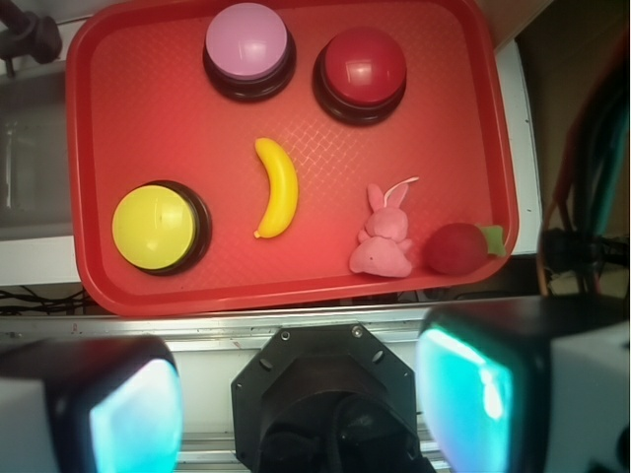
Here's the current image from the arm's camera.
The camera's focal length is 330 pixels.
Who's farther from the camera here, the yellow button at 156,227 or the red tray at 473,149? red tray
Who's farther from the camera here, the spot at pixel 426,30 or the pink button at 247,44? spot at pixel 426,30
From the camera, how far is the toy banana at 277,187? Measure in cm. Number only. 27.8
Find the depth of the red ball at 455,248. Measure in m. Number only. 0.268
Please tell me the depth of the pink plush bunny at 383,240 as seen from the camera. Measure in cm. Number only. 27.1
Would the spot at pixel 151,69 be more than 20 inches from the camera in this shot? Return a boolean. False
